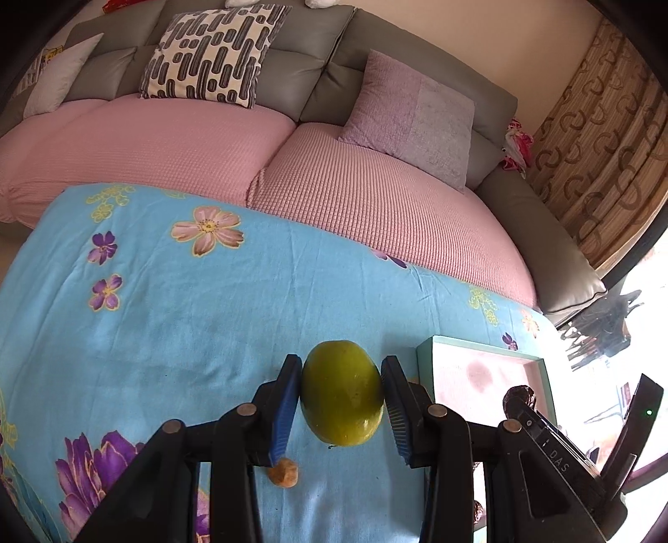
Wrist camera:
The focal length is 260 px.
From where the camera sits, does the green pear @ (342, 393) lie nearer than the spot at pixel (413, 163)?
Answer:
Yes
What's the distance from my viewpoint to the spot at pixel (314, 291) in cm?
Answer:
27.9 cm
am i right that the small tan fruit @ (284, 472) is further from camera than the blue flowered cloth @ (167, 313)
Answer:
No
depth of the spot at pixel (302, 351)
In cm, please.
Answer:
23.7 cm
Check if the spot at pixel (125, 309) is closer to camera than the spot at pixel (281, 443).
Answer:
No
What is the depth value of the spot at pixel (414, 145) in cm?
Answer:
58.4 cm
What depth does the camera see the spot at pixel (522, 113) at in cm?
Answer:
74.9 cm
